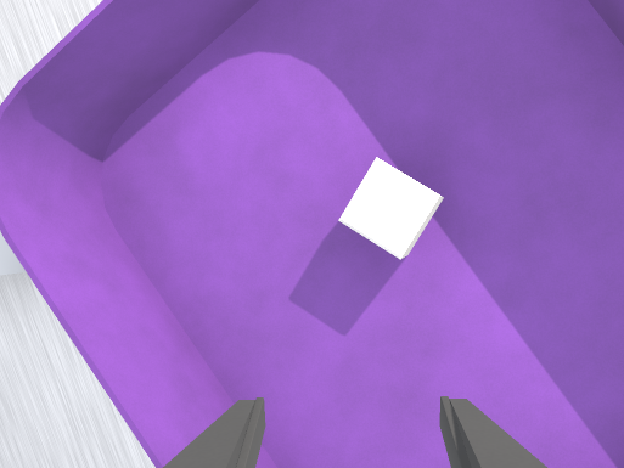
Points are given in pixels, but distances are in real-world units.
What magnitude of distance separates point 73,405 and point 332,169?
8.20 inches

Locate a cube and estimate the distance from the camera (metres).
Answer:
[391, 208], 0.273 metres

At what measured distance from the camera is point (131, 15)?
0.269 m

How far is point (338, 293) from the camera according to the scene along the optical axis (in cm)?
31.5

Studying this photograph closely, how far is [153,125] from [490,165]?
18.1cm

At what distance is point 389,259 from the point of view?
0.307 meters

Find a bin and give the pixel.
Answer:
[350, 347]

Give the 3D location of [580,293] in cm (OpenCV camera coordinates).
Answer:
(12.8, 2.8, 28.4)

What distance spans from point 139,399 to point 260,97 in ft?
0.530

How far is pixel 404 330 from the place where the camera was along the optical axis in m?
0.306

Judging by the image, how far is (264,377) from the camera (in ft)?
1.073

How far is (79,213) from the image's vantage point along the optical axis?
1.065 ft

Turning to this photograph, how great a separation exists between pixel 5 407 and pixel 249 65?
0.253 m

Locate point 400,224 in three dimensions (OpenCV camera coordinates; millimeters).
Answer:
(40, -4, 272)

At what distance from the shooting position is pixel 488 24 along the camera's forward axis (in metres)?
0.292

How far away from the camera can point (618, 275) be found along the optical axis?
0.916ft
